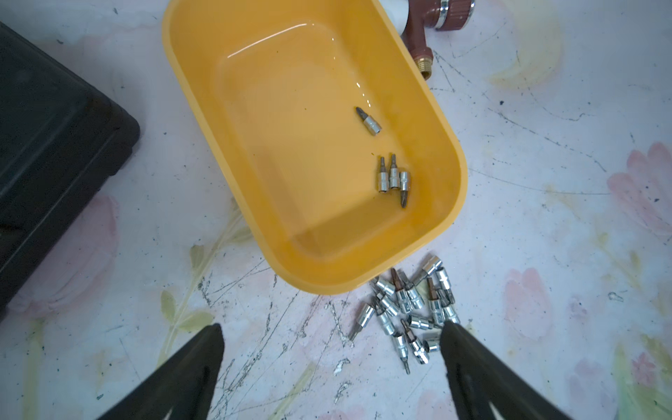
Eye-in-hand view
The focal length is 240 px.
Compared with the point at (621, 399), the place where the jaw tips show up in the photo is higher.
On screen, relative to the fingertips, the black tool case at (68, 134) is higher.
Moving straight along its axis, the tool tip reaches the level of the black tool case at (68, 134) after 10 cm.
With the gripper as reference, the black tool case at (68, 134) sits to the left.
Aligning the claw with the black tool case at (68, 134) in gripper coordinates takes 18 cm left and 6 cm up.
